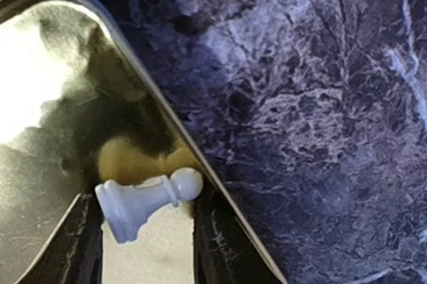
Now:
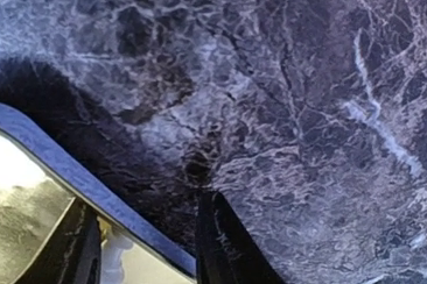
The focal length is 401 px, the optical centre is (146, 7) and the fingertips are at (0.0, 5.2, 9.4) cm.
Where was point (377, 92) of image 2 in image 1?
[417, 46]
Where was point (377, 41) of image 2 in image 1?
out of view
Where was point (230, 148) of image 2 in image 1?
[279, 80]
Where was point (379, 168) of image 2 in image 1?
[409, 134]
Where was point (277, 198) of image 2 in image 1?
[312, 151]
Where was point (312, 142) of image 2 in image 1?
[355, 88]
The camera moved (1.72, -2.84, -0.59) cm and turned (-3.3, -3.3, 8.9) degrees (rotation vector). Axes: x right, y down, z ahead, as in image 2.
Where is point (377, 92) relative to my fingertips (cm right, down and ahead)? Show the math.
In image 1: (417, 46)
Lens distortion: too large to triangulate
Estimated depth ≈ 9.1 cm
Right of the camera ≈ 6.0 cm
Down from the camera ≈ 2.2 cm
Offset = (right, down, depth) - fingertips = (6.0, 2.2, 9.1) - (0.0, 5.2, 9.4) = (6.0, -3.0, -0.3) cm
Between the fingers? no
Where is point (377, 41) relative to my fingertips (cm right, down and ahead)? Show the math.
In image 1: out of view, so can't triangulate
Estimated depth ≈ 8.7 cm
Right of the camera ≈ 5.7 cm
Down from the camera ≈ 0.8 cm
Offset = (right, down, depth) - fingertips = (5.7, 0.8, 8.7) - (0.0, 5.2, 9.4) = (5.7, -4.4, -0.7) cm
Between the fingers? no
